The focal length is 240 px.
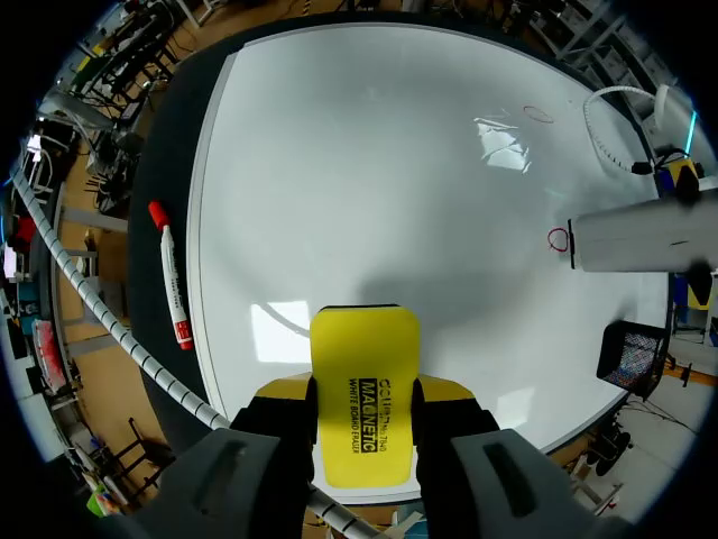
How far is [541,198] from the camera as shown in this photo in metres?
0.176

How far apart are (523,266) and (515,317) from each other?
4.5 centimetres

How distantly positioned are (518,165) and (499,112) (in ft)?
0.217

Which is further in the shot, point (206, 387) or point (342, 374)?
point (206, 387)

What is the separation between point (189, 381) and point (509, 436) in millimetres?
264

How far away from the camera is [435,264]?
0.175 m

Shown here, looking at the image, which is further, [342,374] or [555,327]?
[555,327]

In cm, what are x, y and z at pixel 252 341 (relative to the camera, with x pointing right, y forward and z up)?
(-9.2, 17.3, -5.5)

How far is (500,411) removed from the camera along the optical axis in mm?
175

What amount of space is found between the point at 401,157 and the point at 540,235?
0.148 metres

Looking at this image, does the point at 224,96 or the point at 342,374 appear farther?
the point at 224,96

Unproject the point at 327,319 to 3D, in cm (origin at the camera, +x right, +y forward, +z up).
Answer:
(-1.6, 9.6, -1.8)

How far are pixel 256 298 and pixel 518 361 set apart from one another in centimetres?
23.7

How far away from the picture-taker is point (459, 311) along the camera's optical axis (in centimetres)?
17.5

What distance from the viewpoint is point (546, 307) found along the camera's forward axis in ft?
0.576

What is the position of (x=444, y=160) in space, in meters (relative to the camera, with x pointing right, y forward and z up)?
(0.068, 0.176, 0.097)

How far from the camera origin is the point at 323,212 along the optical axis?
175 mm

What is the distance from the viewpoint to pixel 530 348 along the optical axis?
175 millimetres

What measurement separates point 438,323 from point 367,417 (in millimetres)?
103

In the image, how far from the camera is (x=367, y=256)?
17.5cm

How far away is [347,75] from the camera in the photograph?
0.579 ft
